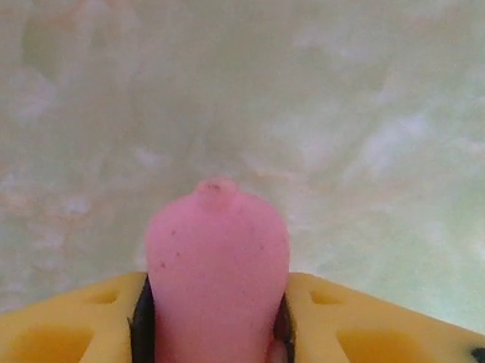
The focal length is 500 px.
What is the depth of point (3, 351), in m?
0.062
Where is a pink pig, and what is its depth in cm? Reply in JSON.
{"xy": [217, 244], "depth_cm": 7.9}
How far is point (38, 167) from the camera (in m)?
0.139
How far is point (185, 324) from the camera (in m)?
0.077
